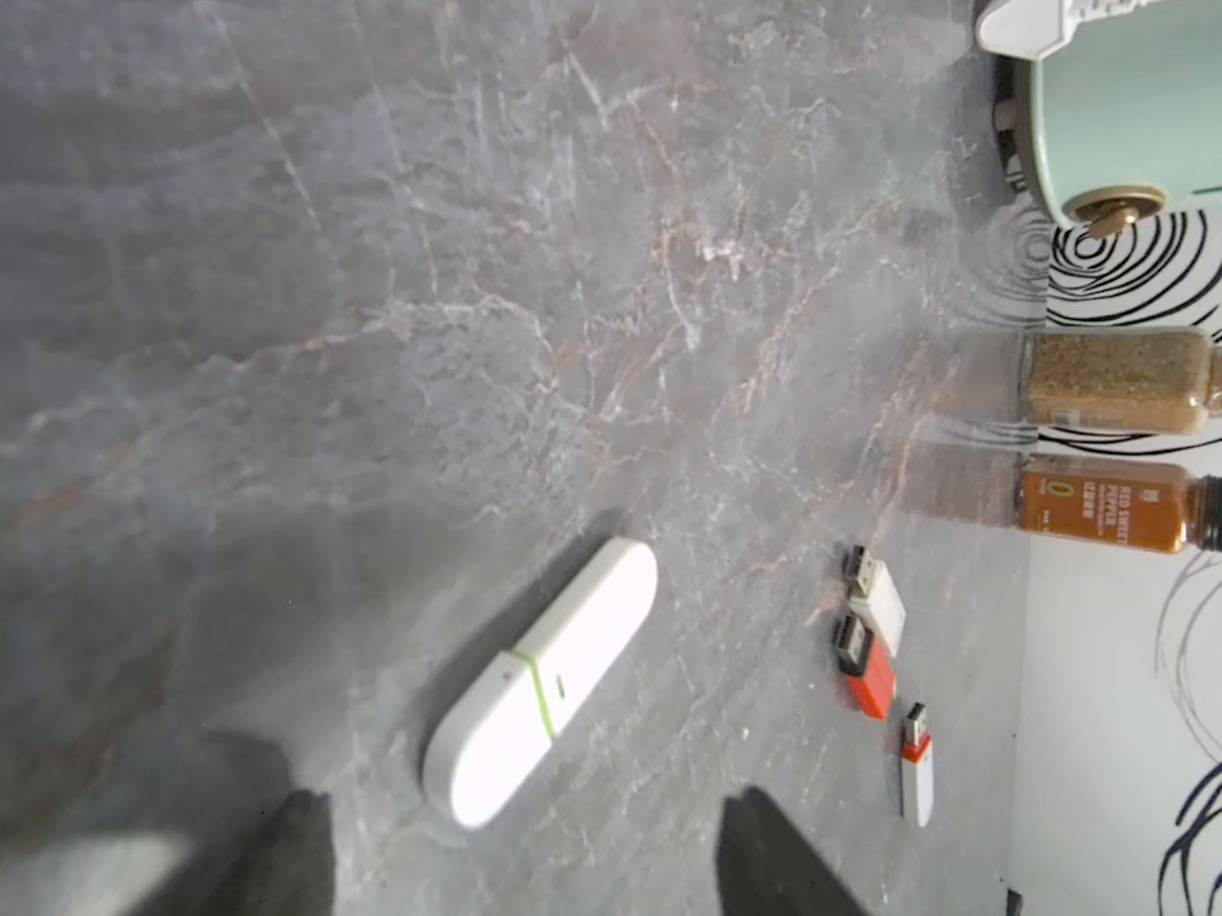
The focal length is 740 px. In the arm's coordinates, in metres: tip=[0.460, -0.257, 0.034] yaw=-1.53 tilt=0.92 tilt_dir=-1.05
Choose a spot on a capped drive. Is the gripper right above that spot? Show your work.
Capped drive: at (542, 681)
Where the gripper would land: (422, 762)
Error right in the picture: about 0.022 m
Error up in the picture: about 0.006 m
Picture right, in the arm's axes = (cos(yaw), sin(yaw)) = (cos(-1.53), sin(-1.53)) = (0.041, -0.999)
Picture up, in the arm's axes = (-sin(yaw), cos(yaw)) = (0.999, 0.041)
Move = error right * picture right + error up * picture up = 0.022 * (0.041, -0.999) + 0.006 * (0.999, 0.041) = (0.007, -0.022) m
New position = tip + move = (0.460, -0.257) + (0.007, -0.022) = (0.467, -0.279) m
Distance to move = sqrt(0.007^2 + (-0.022)^2) = 0.023 m
Lined up (within 0.02 m)? 0.023 >= 0.02, so no
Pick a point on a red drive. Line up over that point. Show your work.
Red drive: at (866, 668)
Where the gripper would land: (422, 762)
Error right in the picture: about 0.189 m
Error up in the picture: about -0.048 m (measured in the arm's xy plane; from this camera angle, the point appears above the landing spot)
Picture right, in the arm's axes = (cos(yaw), sin(yaw)) = (cos(-1.53), sin(-1.53)) = (0.041, -0.999)
Picture up, in the arm's axes = (-sin(yaw), cos(yaw)) = (0.999, 0.041)
Move = error right * picture right + error up * picture up = 0.189 * (0.041, -0.999) + (-0.048) * (0.999, 0.041) = (-0.040, -0.191) m
New position = tip + move = (0.460, -0.257) + (-0.040, -0.191) = (0.420, -0.448) m
Distance to move = sqrt((-0.040)^2 + (-0.191)^2) = 0.195 m
Lined up to begin with (within 0.02 m)? 0.195 >= 0.02, so no
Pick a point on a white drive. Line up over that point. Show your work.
White drive: at (879, 596)
Where the gripper would land: (422, 762)
Error right in the picture: about 0.202 m
Error up in the picture: about -0.028 m (measured in the arm's xy plane; from this camera angle, the point appears above the landing spot)
Picture right, in the arm's axes = (cos(yaw), sin(yaw)) = (cos(-1.53), sin(-1.53)) = (0.041, -0.999)
Picture up, in the arm's axes = (-sin(yaw), cos(yaw)) = (0.999, 0.041)
Move = error right * picture right + error up * picture up = 0.202 * (0.041, -0.999) + (-0.028) * (0.999, 0.041) = (-0.020, -0.203) m
New position = tip + move = (0.460, -0.257) + (-0.020, -0.203) = (0.440, -0.460) m
Distance to move = sqrt((-0.020)^2 + (-0.203)^2) = 0.204 m
Lined up to begin with (within 0.02 m)? 0.204 >= 0.02, so no
